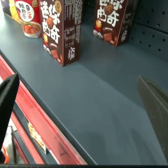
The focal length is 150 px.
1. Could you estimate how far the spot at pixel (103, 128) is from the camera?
That's 23.9 cm.
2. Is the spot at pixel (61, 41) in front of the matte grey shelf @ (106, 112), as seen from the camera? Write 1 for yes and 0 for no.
0
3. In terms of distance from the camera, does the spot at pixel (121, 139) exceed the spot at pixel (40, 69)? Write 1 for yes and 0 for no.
0
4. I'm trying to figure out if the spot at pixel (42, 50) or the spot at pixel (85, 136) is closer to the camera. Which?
It's the spot at pixel (85, 136).
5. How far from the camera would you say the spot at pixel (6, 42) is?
Around 38.2 cm.
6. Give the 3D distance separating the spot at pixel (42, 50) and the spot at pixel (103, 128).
About 24.1 cm apart.
